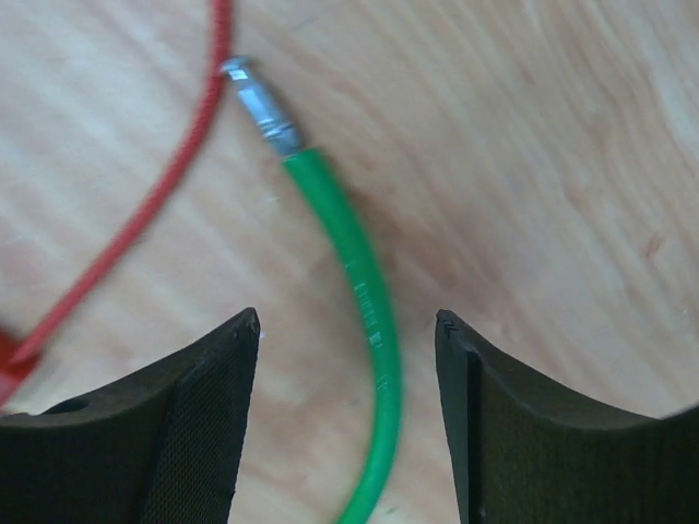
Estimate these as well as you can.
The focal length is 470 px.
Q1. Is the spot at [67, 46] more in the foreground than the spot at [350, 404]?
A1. yes

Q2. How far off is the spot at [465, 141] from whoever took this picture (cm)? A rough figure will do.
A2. The depth is 16 centimetres.

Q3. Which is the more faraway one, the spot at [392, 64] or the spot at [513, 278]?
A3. The spot at [513, 278], I'd say.

